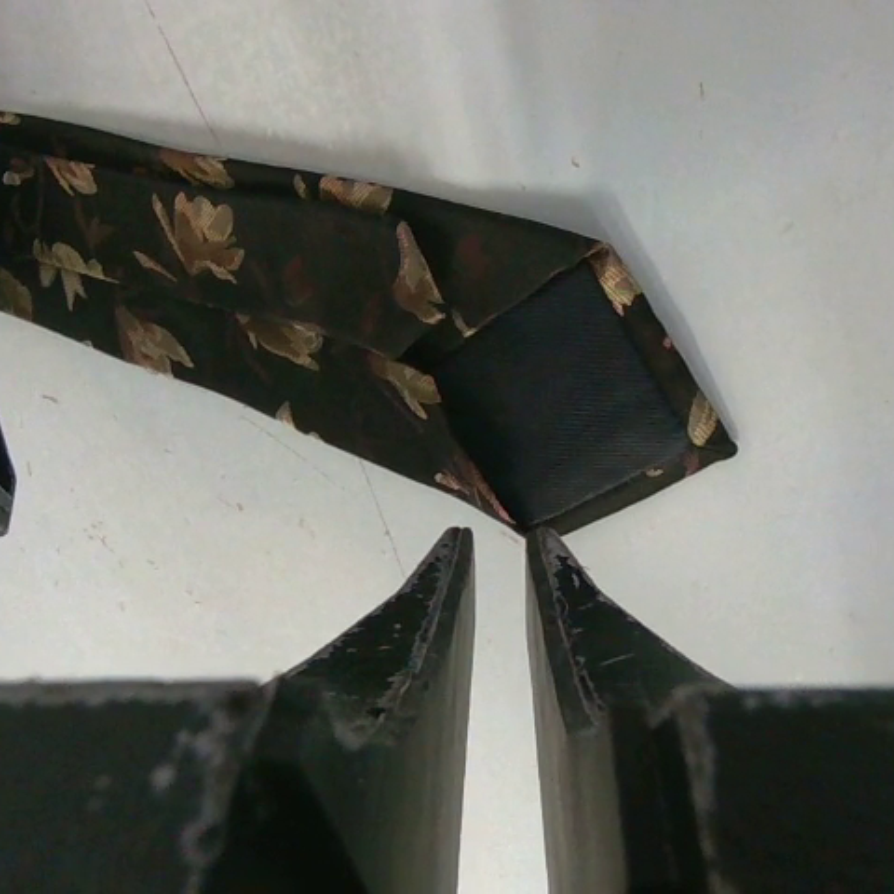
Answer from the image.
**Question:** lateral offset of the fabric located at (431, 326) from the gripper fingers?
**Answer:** left 0.016 m

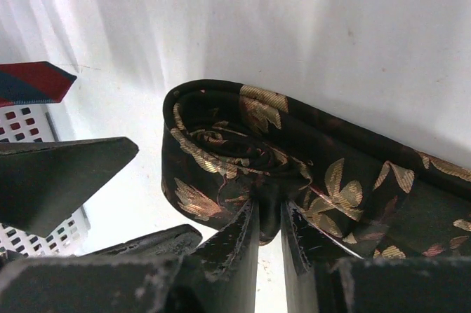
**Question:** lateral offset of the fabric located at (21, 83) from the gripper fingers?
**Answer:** left 0.187 m

